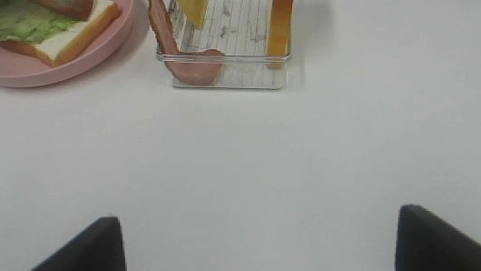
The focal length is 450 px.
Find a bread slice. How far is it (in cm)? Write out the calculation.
Position in the image: (63, 47)
Edge pixels: (27, 55), (119, 11)
Size in pixels = sqrt((119 - 27)^2 + (55 - 11)^2) = 102 px
True size ≈ 11.2 cm
Distance = focal length * true size / size in pixels = 450 * 11.2 / 102 = 49.4 cm
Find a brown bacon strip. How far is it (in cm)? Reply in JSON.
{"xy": [191, 73], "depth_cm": 45.9}
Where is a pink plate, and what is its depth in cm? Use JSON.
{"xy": [2, 67], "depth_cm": 48.8}
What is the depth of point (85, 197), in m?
0.393
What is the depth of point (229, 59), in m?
0.441
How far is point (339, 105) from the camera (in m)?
0.453
